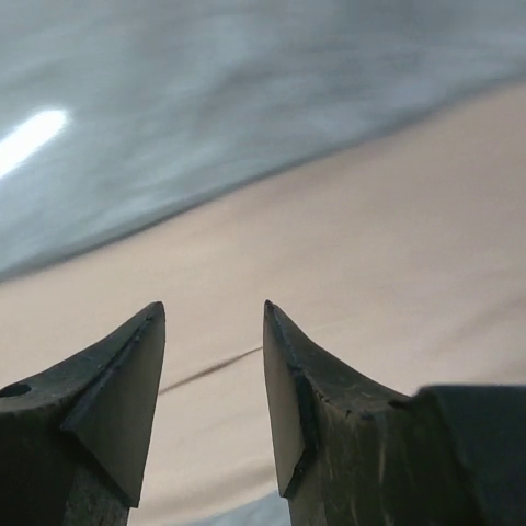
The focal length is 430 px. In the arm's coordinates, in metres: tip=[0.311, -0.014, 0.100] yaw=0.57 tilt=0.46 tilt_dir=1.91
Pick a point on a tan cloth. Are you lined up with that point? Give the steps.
Tan cloth: pixel (412, 249)
Spot straight below the gripper: (200, 224)
Gap right in the picture ≈ 0.125 m
Gap up in the picture ≈ -0.021 m
Picture right, in the arm's axes = (cos(yaw), sin(yaw)) = (cos(0.57), sin(0.57)) = (0.842, 0.540)
Picture up, in the arm's axes = (-sin(yaw), cos(yaw)) = (-0.540, 0.842)
Move = gap right · picture right + gap up · picture up = 0.125 · (0.842, 0.540) + (-0.021) · (-0.540, 0.842) = (0.117, 0.050) m
New position = tip + move = (0.311, -0.014) + (0.117, 0.050) = (0.428, 0.036) m
Distance to move = √(0.117² + 0.050²) = 0.127 m
Lined up (within 0.02 m)? 0.127 ≥ 0.02, so no
